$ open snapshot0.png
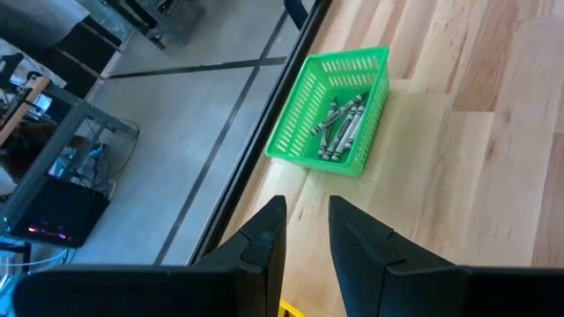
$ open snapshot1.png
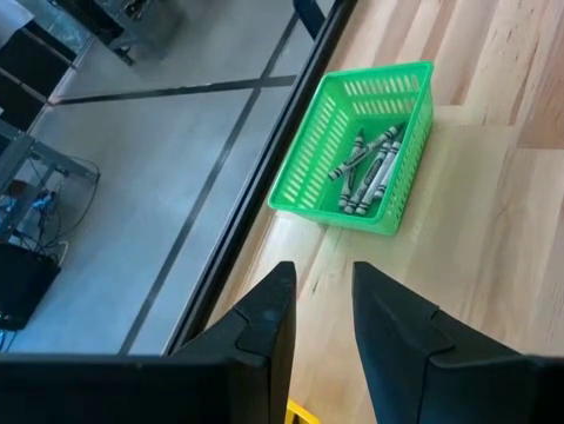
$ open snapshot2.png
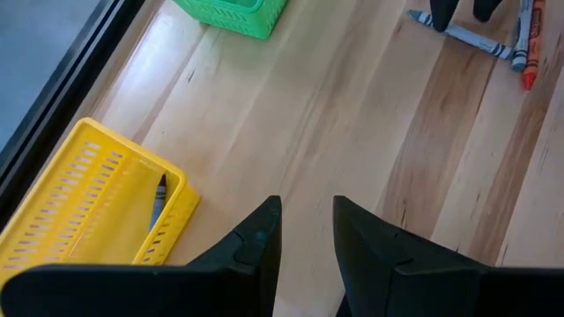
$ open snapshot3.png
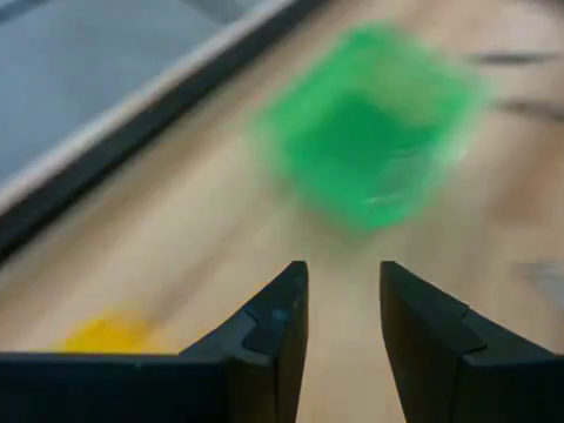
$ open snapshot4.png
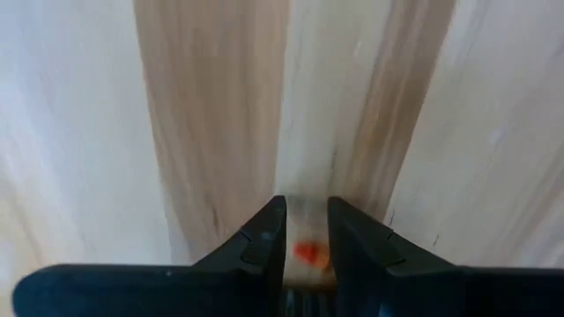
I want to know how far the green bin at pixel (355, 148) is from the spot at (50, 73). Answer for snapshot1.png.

Close to 17.4 ft.

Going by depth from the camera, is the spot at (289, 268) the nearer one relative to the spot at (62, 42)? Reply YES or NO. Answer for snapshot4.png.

NO.

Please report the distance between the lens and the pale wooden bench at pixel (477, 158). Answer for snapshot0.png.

Estimated at 0.9 ft.

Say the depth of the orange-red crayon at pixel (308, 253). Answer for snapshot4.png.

0.4 ft or so.

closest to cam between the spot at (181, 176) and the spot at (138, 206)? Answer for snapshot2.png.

The spot at (181, 176).

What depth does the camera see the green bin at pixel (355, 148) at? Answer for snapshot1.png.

About 1.2 ft from the camera.

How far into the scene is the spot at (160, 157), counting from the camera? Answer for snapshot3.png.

0.9 ft.

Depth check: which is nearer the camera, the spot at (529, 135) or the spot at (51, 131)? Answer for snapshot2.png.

The spot at (529, 135) is closer to the camera.

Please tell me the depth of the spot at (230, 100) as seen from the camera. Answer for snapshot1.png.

7.6 ft or so.

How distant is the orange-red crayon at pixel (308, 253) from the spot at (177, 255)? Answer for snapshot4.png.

The distance is about 0.2 ft.

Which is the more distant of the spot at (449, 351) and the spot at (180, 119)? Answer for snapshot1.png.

The spot at (180, 119) is the more distant one.

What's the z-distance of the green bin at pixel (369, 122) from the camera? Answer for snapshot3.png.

Looks like 1.1 ft.

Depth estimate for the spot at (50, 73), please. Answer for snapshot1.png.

15.0 ft.

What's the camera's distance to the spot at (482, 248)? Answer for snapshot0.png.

Approximately 0.8 ft.

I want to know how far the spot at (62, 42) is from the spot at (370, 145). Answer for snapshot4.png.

Roughly 0.3 ft in a straight line.

